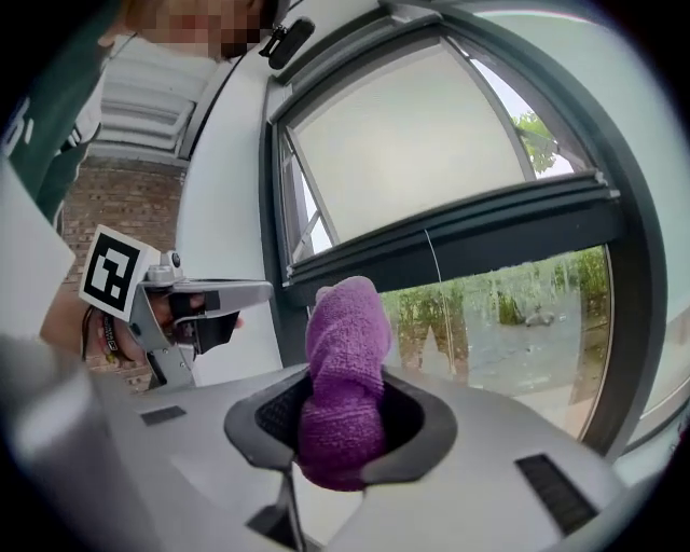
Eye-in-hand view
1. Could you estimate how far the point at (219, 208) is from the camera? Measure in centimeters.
39.2
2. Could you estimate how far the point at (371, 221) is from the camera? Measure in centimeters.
58.5
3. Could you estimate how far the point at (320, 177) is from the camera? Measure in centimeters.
63.1
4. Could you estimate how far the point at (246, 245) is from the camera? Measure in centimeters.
45.5
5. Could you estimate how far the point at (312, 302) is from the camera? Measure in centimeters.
43.4
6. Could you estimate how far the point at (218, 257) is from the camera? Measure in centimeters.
37.9
